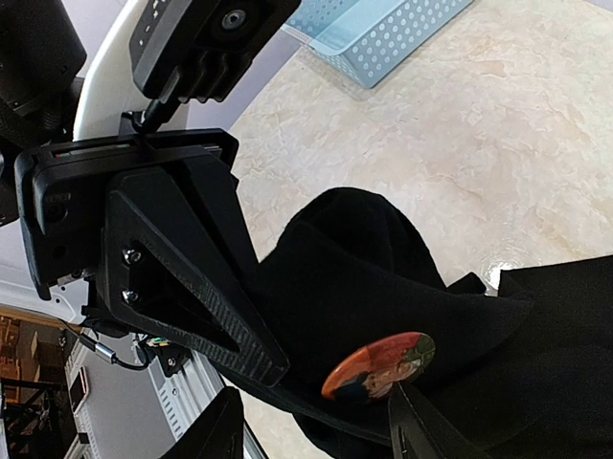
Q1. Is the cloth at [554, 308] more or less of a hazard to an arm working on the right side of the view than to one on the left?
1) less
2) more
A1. 2

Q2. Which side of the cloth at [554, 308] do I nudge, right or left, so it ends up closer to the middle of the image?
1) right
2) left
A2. 1

